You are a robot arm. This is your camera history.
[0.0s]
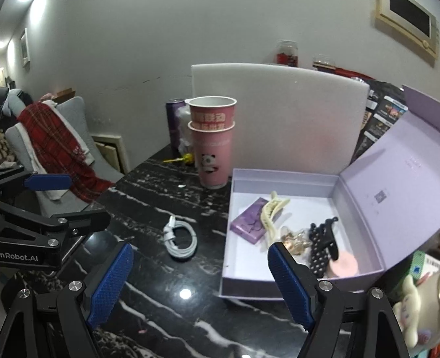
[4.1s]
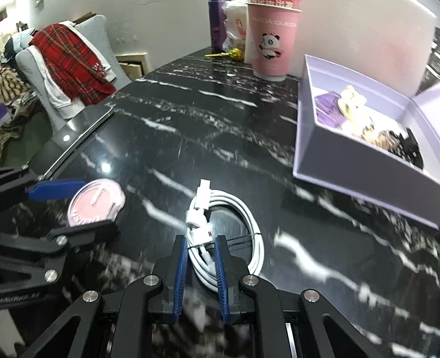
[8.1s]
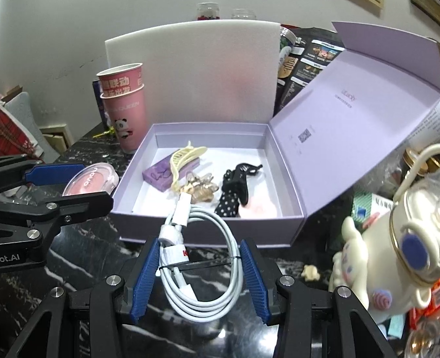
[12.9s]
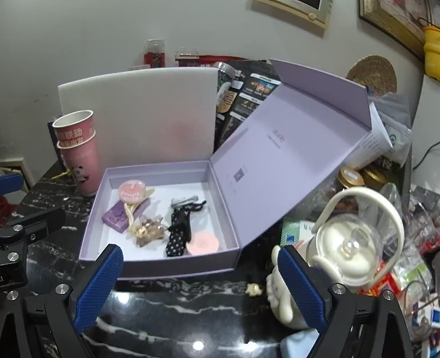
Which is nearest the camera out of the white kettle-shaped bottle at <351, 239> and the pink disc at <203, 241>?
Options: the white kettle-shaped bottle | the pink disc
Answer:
the white kettle-shaped bottle
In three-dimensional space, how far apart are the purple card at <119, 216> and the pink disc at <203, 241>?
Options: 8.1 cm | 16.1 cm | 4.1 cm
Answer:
16.1 cm
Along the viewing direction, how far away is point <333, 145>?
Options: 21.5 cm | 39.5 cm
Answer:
21.5 cm
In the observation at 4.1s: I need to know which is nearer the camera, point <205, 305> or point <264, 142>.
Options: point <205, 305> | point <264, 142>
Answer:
point <205, 305>
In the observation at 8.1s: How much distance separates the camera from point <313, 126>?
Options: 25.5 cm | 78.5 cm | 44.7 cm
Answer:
25.5 cm
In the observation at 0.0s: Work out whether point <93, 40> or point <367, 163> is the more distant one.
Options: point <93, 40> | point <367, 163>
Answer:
point <93, 40>
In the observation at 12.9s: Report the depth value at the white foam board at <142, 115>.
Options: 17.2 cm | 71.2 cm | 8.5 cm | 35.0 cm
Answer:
35.0 cm
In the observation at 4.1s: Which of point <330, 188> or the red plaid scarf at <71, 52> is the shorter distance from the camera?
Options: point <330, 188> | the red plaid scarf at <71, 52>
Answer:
point <330, 188>
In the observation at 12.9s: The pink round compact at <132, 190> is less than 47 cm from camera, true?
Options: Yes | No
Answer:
Yes
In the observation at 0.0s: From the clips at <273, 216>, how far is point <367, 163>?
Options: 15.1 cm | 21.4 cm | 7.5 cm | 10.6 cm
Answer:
21.4 cm
